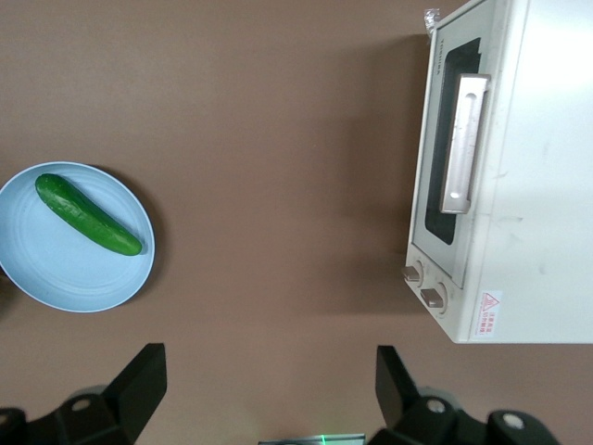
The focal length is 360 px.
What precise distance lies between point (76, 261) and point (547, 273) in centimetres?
61.3

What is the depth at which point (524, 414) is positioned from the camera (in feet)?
0.29

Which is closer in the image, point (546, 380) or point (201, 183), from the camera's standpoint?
point (201, 183)

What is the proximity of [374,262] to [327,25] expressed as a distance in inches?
13.91

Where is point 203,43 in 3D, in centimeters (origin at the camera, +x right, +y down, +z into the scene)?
(-13.0, -24.1, 47.4)

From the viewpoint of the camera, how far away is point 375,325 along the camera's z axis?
0.60m

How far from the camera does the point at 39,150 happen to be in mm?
494

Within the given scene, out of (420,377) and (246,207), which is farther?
(420,377)

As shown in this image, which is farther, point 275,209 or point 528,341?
point 275,209

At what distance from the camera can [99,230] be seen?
490mm

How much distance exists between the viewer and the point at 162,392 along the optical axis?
13.4 cm

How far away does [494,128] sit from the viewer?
32.5 cm

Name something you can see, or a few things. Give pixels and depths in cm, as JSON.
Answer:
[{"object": "plate", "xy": [56, 269], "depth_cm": 53.1}]

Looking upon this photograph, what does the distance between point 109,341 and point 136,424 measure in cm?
54.3

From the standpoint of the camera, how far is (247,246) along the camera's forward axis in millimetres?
551

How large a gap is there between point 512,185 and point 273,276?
356 mm

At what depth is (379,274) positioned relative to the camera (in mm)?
578

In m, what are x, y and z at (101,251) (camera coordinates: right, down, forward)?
(-0.298, 0.043, 0.530)
